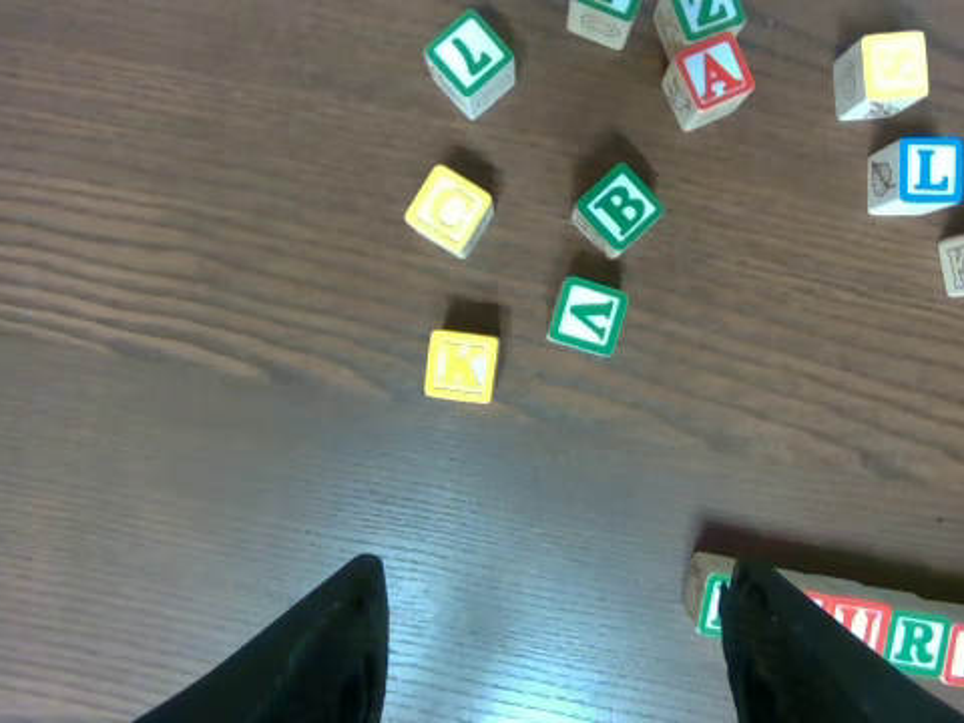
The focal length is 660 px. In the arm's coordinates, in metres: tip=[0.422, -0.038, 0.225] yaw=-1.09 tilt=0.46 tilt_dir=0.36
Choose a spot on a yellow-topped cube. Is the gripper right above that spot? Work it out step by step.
Yellow-topped cube: at (450, 211)
Spot straight below the gripper: (520, 428)
Error right in the picture ≈ -0.034 m
Error up in the picture ≈ 0.100 m
Picture right, in the arm's axes = (cos(yaw), sin(yaw)) = (cos(-1.09), sin(-1.09)) = (0.462, -0.887)
Picture up, in the arm's axes = (-sin(yaw), cos(yaw)) = (0.887, 0.462)
Move = error right · picture right + error up · picture up = -0.034 · (0.462, -0.887) + 0.100 · (0.887, 0.462) = (0.073, 0.076) m
New position = tip + move = (0.422, -0.038) + (0.073, 0.076) = (0.495, 0.038) m
Length of the move = √(0.073² + 0.076²) = 0.105 m
Lined up (within 0.02 m)? 0.105 ≥ 0.02, so no
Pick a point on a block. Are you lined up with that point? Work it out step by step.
Block: at (468, 53)
Spot straight below the gripper: (520, 428)
Error right in the picture ≈ -0.026 m
Error up in the picture ≈ 0.171 m
Picture right, in the arm's axes = (cos(yaw), sin(yaw)) = (cos(-1.09), sin(-1.09)) = (0.462, -0.887)
Picture up, in the arm's axes = (-sin(yaw), cos(yaw)) = (0.887, 0.462)
Move = error right · picture right + error up · picture up = -0.026 · (0.462, -0.887) + 0.171 · (0.887, 0.462) = (0.140, 0.102) m
New position = tip + move = (0.422, -0.038) + (0.140, 0.102) = (0.562, 0.064) m
Length of the move = √(0.140² + 0.102²) = 0.173 m
Lined up (within 0.02 m)? 0.173 ≥ 0.02, so no
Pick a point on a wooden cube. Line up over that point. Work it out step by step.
Wooden cube: at (878, 69)
Spot straight below the gripper: (520, 428)
Error right in the picture ≈ 0.161 m
Error up in the picture ≈ 0.169 m
Picture right, in the arm's axes = (cos(yaw), sin(yaw)) = (cos(-1.09), sin(-1.09)) = (0.462, -0.887)
Picture up, in the arm's axes = (-sin(yaw), cos(yaw)) = (0.887, 0.462)
Move = error right · picture right + error up · picture up = 0.161 · (0.462, -0.887) + 0.169 · (0.887, 0.462) = (0.224, -0.065) m
New position = tip + move = (0.422, -0.038) + (0.224, -0.065) = (0.646, -0.103) m
Length of the move = √(0.224² + (-0.065)²) = 0.233 m
Already lined up (within 0.02 m)? 0.233 ≥ 0.02, so no
